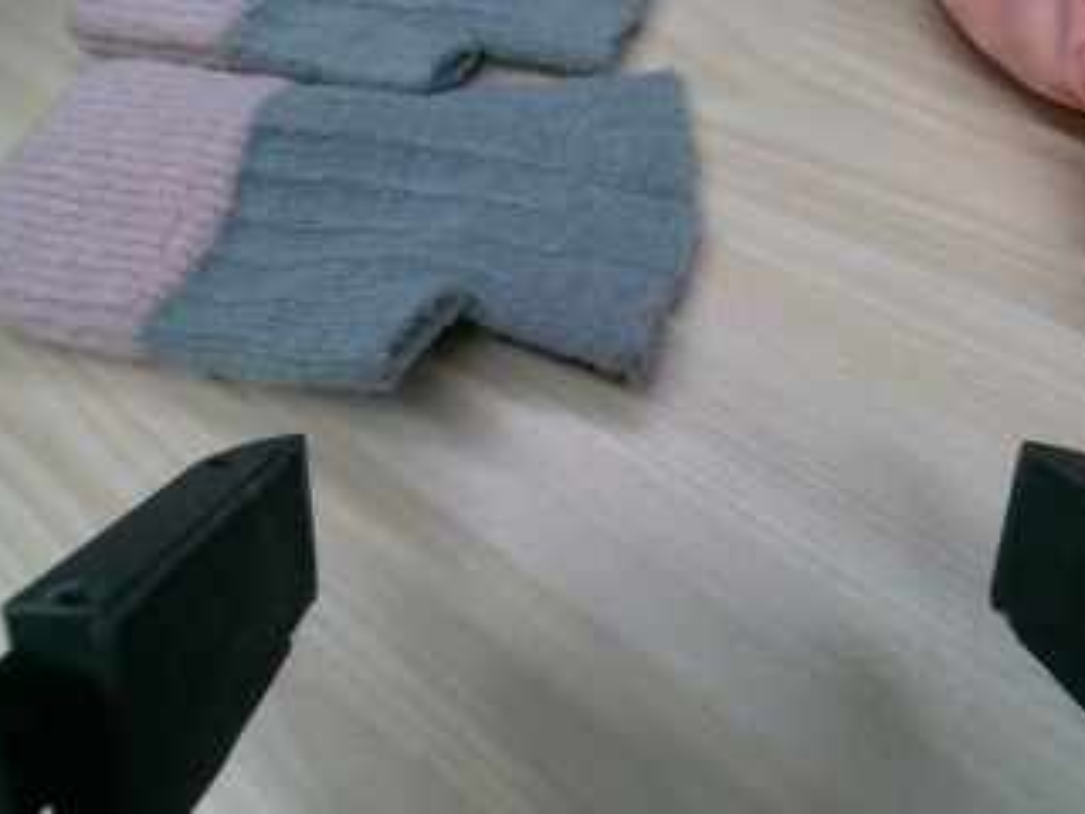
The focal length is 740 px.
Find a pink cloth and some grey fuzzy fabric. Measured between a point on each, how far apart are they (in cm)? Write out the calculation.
Pink cloth: pixel (62, 259), depth ≈ 15.1 cm
Grey fuzzy fabric: pixel (486, 201), depth ≈ 16.2 cm
Gap across the image ≈ 8.7 cm
Depth gap = 16.2 - 15.1 = 1.1 cm
Total distance = √(gap across the image² + depth gap²) = √(8.7² + 1.1²) = 8.8 cm
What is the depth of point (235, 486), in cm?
7.4
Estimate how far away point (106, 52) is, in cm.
20.4
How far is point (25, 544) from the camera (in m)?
0.137
